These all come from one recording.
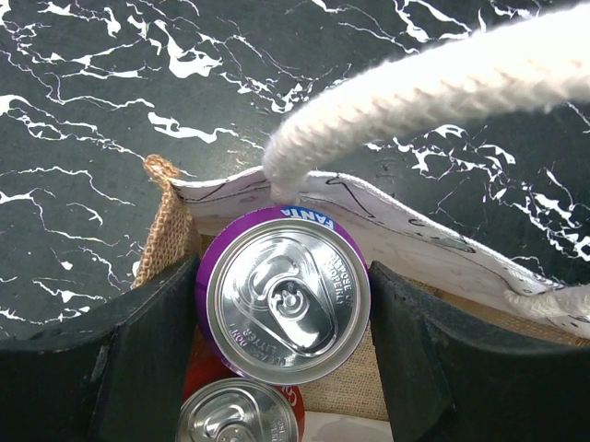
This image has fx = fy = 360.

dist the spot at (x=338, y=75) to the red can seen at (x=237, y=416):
26 centimetres
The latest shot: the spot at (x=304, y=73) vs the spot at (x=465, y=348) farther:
the spot at (x=304, y=73)
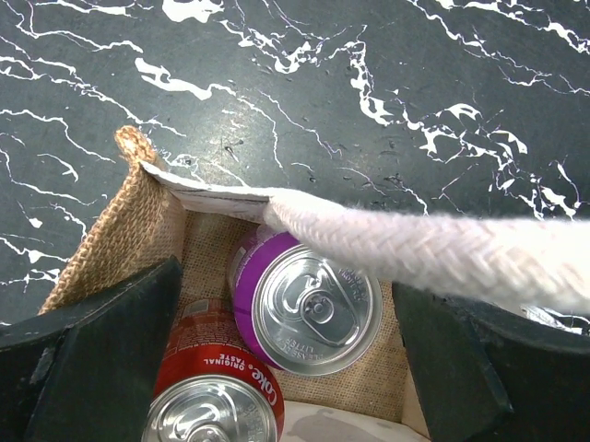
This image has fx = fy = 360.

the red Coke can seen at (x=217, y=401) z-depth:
14 centimetres
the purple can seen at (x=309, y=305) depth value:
14 centimetres
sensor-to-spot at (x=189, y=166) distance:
24 centimetres
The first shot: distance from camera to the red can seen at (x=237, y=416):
15 centimetres
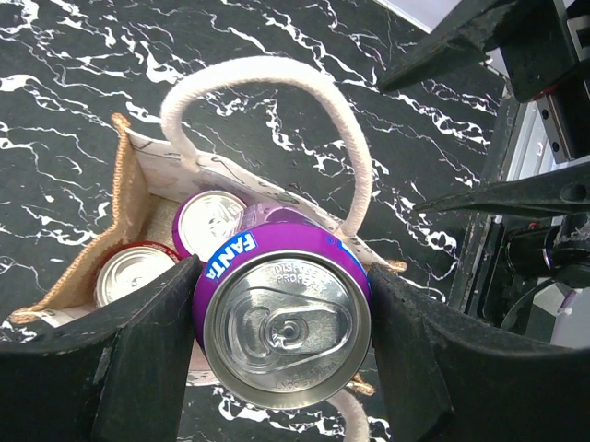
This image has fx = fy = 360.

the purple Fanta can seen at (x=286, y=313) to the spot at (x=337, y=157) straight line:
34 centimetres
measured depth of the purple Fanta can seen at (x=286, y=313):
11 centimetres
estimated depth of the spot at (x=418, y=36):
49 centimetres
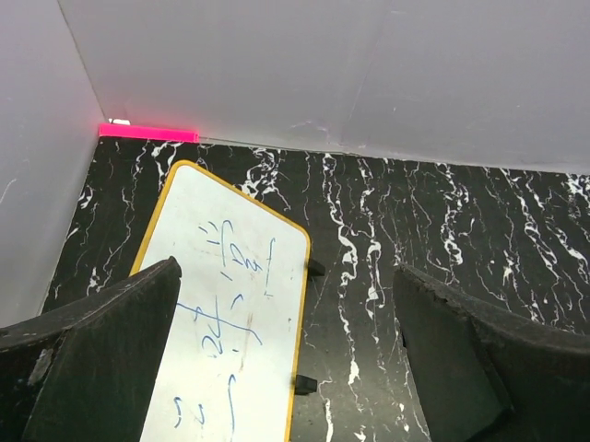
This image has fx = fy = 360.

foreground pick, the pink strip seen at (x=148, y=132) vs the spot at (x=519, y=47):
the spot at (x=519, y=47)
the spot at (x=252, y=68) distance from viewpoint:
51 centimetres
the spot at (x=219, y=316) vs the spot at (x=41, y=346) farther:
the spot at (x=219, y=316)
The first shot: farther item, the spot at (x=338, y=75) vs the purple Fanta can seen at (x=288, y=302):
the spot at (x=338, y=75)
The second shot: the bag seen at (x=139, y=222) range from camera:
11 centimetres
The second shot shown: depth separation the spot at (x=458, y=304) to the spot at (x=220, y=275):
14 centimetres
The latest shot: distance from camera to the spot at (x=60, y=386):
7 centimetres
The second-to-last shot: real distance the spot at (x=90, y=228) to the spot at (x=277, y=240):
30 centimetres
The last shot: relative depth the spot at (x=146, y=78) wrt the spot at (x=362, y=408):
10 centimetres
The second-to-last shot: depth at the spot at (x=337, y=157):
43 centimetres
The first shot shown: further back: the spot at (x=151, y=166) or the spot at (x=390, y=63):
the spot at (x=390, y=63)
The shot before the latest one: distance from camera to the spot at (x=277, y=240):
12 centimetres
